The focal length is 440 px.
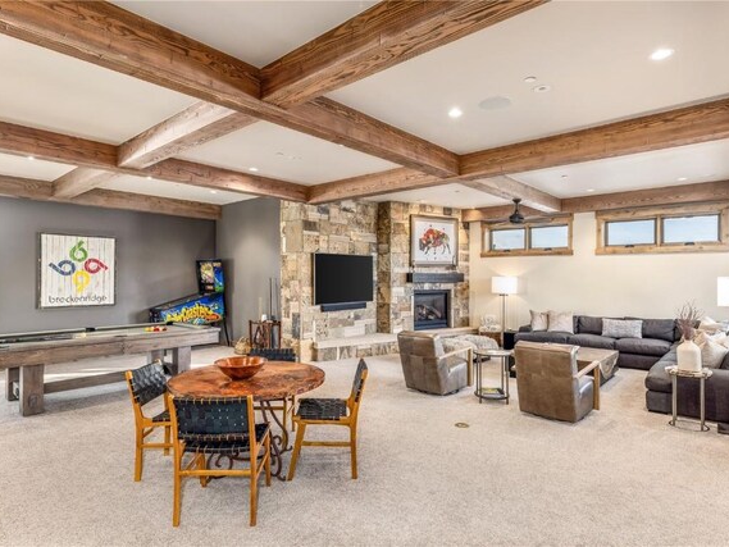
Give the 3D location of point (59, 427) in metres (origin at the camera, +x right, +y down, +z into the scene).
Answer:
(-2.95, 1.49, 4.22)

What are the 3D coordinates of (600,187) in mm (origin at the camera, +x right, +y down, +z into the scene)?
(3946, -1436, 7282)

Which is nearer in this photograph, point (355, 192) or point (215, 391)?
point (215, 391)

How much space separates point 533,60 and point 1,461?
4.99m

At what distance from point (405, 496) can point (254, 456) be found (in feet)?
3.41

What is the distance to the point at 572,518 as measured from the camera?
2.64 meters

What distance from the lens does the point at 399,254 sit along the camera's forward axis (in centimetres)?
860

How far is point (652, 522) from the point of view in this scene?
8.54 ft

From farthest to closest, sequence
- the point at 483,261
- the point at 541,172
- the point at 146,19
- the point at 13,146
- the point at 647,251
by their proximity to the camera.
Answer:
the point at 483,261, the point at 647,251, the point at 541,172, the point at 13,146, the point at 146,19

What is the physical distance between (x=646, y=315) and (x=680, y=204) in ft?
6.51

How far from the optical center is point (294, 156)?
542 centimetres

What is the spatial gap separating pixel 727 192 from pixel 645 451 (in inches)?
204

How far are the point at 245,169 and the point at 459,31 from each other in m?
4.37

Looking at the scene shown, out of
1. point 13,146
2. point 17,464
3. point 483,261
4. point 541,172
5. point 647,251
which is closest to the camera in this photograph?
point 17,464

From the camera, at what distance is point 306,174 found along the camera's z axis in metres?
6.37

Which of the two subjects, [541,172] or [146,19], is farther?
[541,172]

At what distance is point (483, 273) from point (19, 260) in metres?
8.72

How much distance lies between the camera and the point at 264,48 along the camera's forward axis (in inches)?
112

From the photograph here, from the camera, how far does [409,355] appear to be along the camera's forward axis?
17.6 feet

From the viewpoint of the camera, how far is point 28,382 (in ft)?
14.9

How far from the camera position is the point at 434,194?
774cm

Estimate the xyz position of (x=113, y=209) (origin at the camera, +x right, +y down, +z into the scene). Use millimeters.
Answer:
(-4603, -1175, 8001)

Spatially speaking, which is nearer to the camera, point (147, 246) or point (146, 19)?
point (146, 19)
